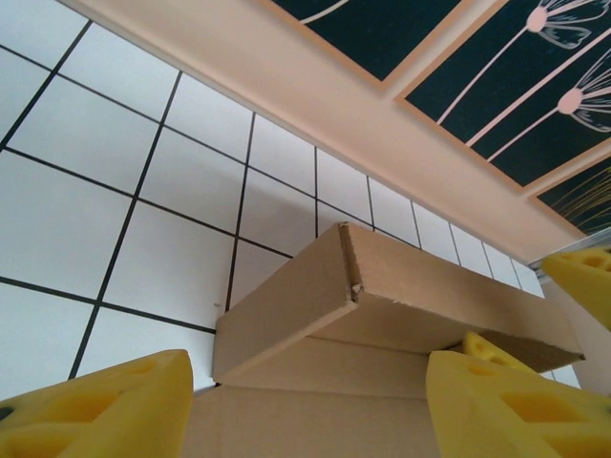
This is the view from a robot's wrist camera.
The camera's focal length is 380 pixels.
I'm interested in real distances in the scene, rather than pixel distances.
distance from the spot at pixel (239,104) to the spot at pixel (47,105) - 21.8 centimetres
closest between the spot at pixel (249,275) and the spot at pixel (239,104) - the spot at pixel (249,275)
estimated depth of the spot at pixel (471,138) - 57.8 centimetres
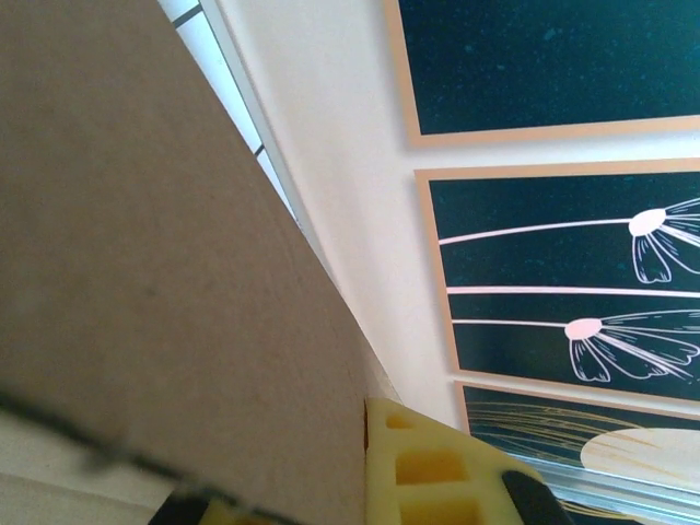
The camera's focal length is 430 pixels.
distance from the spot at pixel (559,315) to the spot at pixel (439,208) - 17.8 centimetres
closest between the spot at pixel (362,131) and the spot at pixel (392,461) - the spot at pixel (392,461)
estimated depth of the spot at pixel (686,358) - 42.9 centimetres
